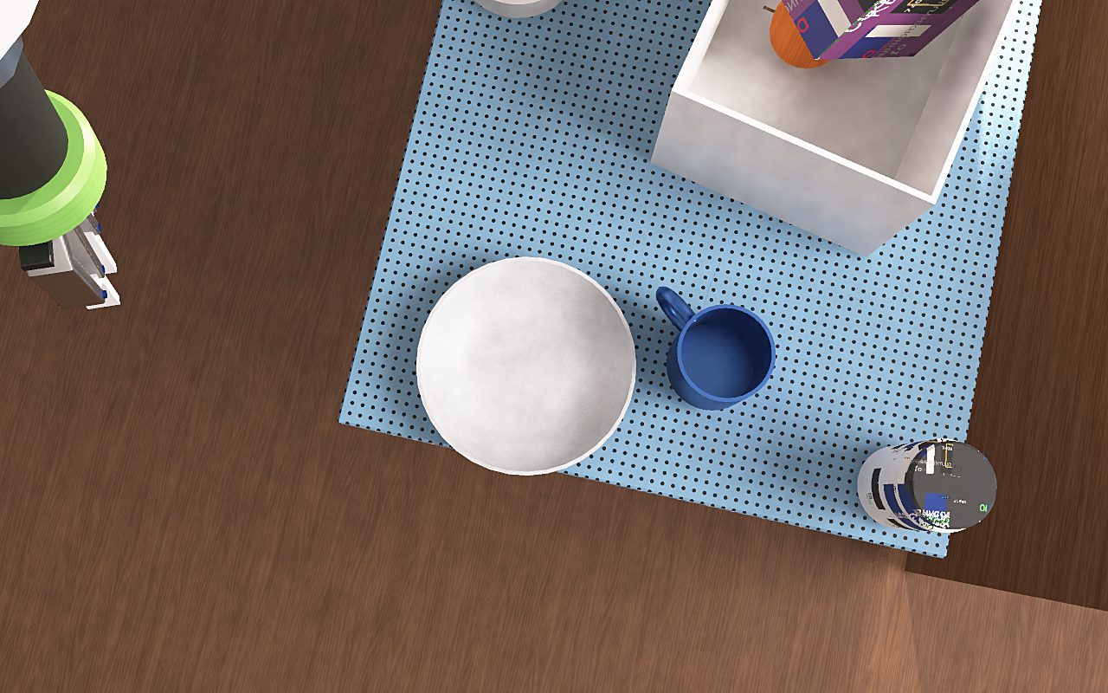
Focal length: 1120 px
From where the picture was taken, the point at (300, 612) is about 170 centimetres away.
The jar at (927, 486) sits 79 centimetres from the camera.
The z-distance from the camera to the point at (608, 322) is 92 centimetres.
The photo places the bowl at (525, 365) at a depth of 93 centimetres.
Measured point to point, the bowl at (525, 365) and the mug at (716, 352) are 16 centimetres apart.
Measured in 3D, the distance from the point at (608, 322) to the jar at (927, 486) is 28 centimetres.
